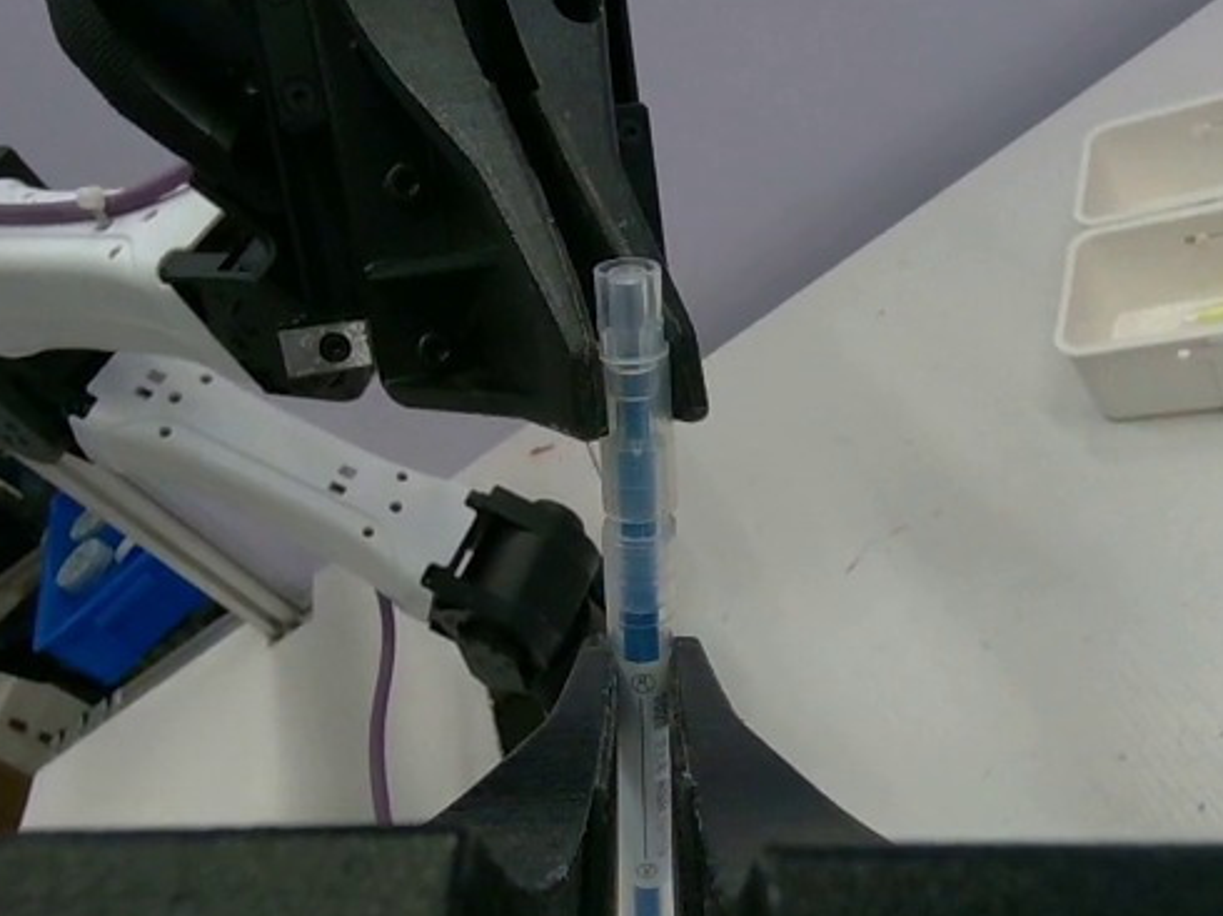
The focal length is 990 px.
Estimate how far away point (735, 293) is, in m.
0.788
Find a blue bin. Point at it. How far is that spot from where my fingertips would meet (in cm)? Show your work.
Where the fingertips would meet: pixel (649, 640), depth: about 14.9 cm
Blue bin: pixel (98, 630), depth: about 99.0 cm
Forward = object depth - fingertip depth = 99.0 - 14.9 = 84.1 cm
Right of the fingertips: about -56.8 cm
Down from the fingertips: about 9.2 cm
Straight-line distance = sqrt(forward^2 + right^2 + down^2) = sqrt(84.1^2 + (-56.8)^2 + 9.2^2) = 101.9 cm
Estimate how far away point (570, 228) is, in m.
0.137
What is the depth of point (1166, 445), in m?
0.501
